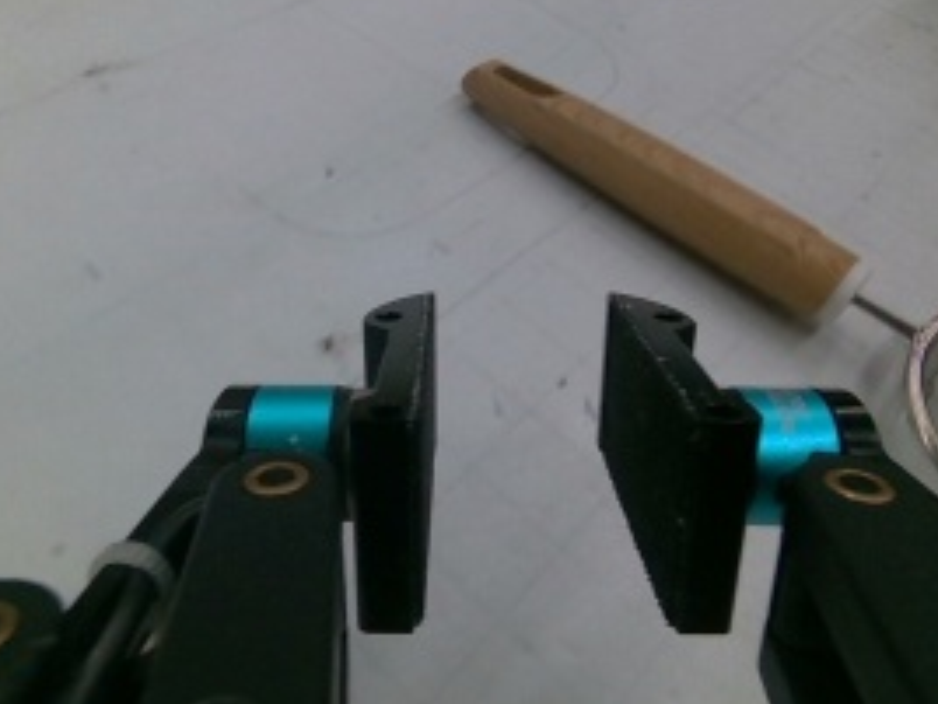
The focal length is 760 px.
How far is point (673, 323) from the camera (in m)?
0.095
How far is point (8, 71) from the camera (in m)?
0.212
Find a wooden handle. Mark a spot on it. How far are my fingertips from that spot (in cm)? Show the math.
Where the fingertips would meet: at (513, 372), depth ≈ 11.4 cm
Wooden handle: at (719, 218), depth ≈ 19.1 cm
Ahead = object depth − fingertip depth = 19.1 − 11.4 = 7.7 cm
Right of the fingertips ≈ 5.8 cm
Down from the fingertips ≈ -3.4 cm
Straight-line distance = √(ahead² + right² + down²) = √(7.7² + 5.8² + (-3.4)²) = 10.2 cm
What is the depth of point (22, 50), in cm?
21.9
